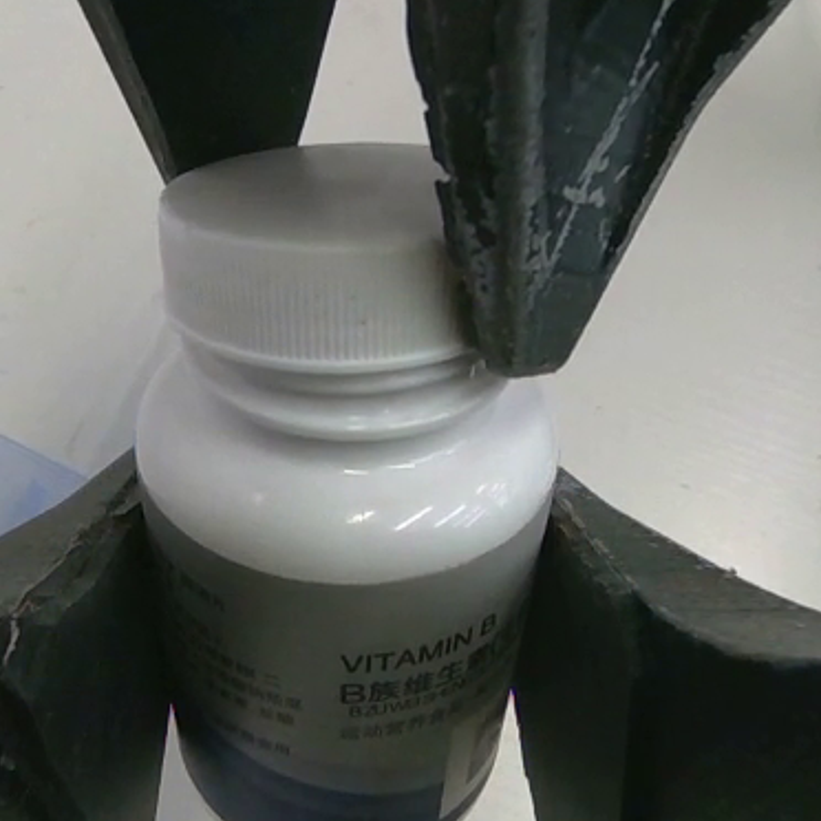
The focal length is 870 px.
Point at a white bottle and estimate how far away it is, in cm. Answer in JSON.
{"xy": [347, 484], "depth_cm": 8.7}
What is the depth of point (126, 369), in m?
0.300
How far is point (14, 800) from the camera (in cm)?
7.1
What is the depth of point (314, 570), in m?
0.087
